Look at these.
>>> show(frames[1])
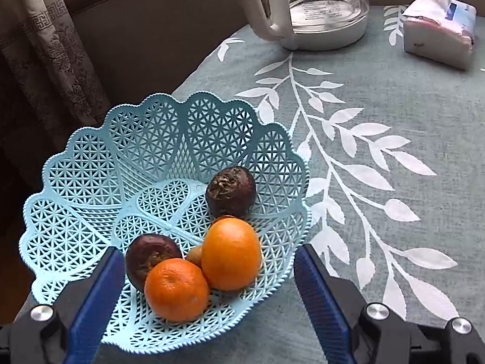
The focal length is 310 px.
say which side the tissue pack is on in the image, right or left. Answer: Right.
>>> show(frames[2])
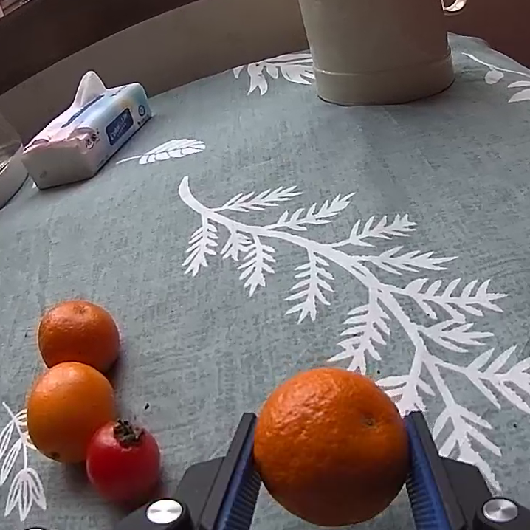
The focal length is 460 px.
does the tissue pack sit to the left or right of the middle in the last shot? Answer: Left.
